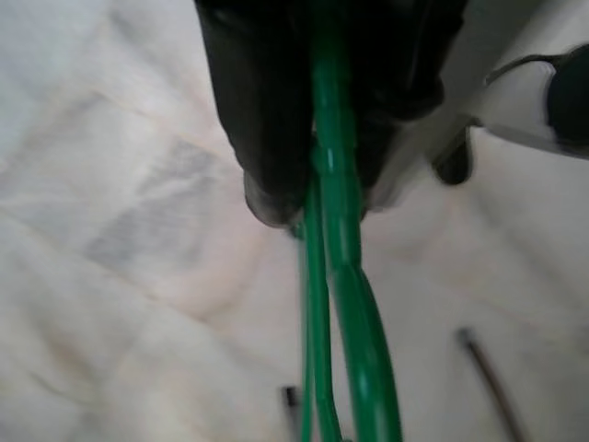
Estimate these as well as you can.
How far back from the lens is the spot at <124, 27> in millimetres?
583 mm

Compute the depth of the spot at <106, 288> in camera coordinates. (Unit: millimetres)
590 mm

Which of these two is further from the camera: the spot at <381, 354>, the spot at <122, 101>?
the spot at <122, 101>

